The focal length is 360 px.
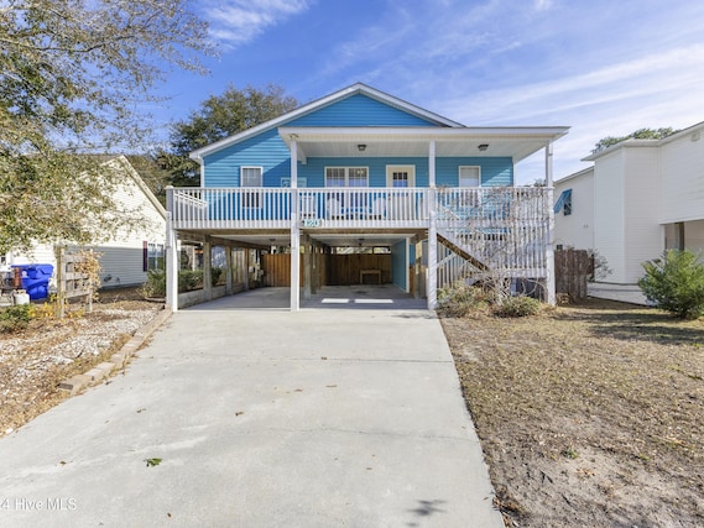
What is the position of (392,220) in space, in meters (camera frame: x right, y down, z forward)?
(1.19, -1.25, 10.49)

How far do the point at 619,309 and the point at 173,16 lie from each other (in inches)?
531

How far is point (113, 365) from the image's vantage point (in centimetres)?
537

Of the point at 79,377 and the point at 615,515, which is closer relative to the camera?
the point at 615,515

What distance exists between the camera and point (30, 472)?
9.33ft

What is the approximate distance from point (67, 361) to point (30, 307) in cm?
303

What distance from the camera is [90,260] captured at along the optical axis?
31.1 ft

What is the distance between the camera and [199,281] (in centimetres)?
1492

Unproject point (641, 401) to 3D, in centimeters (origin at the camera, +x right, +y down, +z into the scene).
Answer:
(305, 145, 376)

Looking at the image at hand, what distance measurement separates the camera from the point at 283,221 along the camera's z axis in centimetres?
1069

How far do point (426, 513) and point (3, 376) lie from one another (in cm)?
565

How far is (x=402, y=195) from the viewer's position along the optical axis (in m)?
10.9

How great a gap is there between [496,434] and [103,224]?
981 cm

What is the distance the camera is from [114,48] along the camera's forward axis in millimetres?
8586

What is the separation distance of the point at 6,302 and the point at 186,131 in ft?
62.2

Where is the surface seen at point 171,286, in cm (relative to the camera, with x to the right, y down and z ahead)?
(-516, 63, 1057)

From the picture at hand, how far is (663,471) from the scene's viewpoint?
254cm

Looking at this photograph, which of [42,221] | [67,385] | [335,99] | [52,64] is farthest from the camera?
[335,99]

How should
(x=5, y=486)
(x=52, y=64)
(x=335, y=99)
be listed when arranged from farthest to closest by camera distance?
(x=335, y=99) > (x=52, y=64) > (x=5, y=486)

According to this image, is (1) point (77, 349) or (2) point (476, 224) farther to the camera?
(2) point (476, 224)

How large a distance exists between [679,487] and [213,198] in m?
13.3

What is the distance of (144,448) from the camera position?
3.16m

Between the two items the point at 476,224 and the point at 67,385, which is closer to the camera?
the point at 67,385
